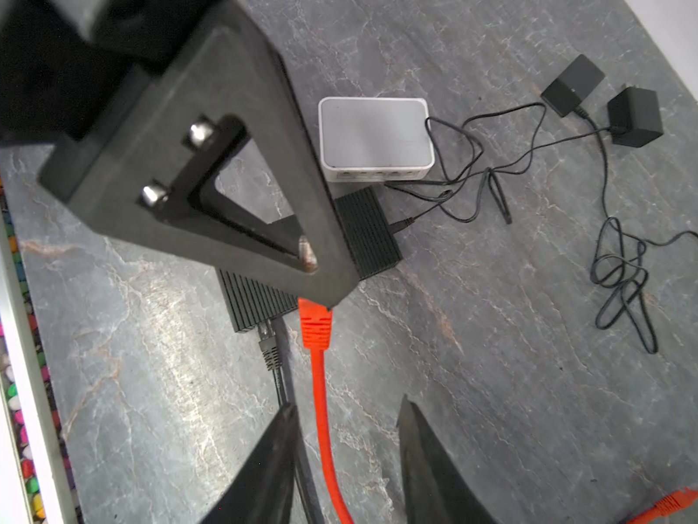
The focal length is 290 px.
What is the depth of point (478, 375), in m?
0.25
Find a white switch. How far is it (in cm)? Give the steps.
Position in the image: (373, 135)
Edge pixels: (376, 97), (376, 181)
Size in pixels = 181 − 97 = 84 px
Real size ≈ 7.4 cm
Depth = focal length × real size / size in pixels = 290 × 7.4 / 84 = 25.5 cm
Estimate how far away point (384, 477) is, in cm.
22.7
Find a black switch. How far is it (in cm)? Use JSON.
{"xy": [371, 232], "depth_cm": 24.2}
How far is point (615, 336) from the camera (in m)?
0.27
